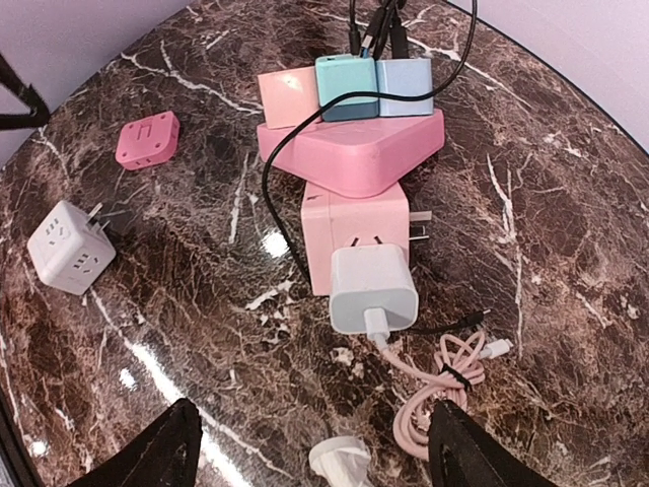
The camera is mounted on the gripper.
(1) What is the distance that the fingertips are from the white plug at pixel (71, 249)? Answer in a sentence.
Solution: I'd put it at 9.6 inches.
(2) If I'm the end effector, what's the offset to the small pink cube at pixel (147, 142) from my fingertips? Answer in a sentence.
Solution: I'd say 6.5 inches to the left, 1.8 inches up and 9.9 inches forward.
